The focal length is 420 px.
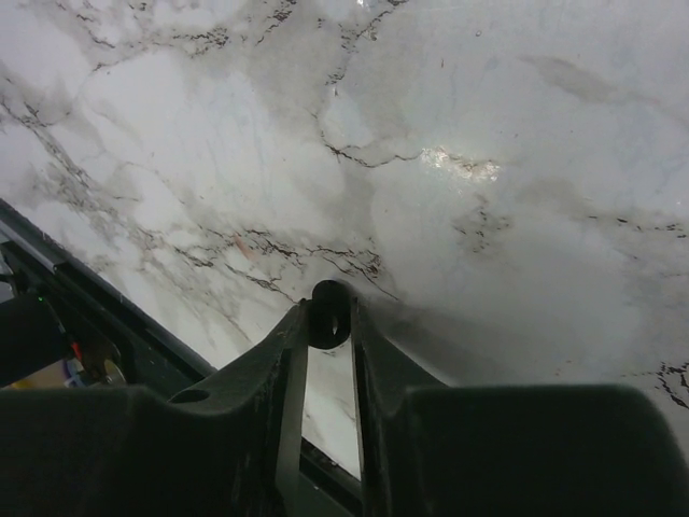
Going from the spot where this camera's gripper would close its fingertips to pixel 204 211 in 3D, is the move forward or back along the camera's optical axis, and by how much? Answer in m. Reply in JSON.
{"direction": "forward", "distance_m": 0.041}

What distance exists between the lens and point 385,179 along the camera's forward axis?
0.13 meters

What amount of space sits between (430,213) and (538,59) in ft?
0.16

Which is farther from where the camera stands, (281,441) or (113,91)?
(113,91)

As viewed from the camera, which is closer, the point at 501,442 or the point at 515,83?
the point at 501,442

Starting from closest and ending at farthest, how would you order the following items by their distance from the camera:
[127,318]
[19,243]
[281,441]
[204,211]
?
[281,441]
[204,211]
[127,318]
[19,243]

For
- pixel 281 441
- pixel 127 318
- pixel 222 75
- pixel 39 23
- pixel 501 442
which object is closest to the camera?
pixel 501 442

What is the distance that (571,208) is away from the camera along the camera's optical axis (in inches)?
4.00

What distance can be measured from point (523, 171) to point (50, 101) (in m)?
0.26

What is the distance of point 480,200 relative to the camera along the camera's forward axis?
114mm

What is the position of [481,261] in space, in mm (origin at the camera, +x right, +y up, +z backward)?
(38, 0, -120)

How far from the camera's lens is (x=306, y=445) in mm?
222

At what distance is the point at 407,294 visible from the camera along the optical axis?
0.460 feet

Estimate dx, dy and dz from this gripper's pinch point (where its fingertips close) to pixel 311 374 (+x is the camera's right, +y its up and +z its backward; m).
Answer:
(-0.010, -0.031, -0.039)

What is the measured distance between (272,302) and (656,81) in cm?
14.9

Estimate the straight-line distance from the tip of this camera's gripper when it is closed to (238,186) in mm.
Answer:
66

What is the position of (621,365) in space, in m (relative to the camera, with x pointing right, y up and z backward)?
(0.071, -0.027, -0.108)

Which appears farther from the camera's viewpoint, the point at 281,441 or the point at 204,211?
the point at 204,211

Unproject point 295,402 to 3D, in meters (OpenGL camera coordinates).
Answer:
(-0.014, -0.038, -0.113)

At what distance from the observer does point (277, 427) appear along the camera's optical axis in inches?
3.33

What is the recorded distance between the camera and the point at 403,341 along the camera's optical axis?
14.9 centimetres

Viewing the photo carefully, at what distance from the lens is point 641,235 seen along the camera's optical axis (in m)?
0.10

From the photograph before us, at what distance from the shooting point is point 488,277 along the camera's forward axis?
0.397 feet

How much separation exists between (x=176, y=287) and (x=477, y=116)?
18.5cm

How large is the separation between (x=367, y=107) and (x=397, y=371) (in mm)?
77

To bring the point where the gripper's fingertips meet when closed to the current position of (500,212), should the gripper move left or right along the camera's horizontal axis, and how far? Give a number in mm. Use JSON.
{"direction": "right", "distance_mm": 47}

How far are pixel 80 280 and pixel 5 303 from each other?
58 mm
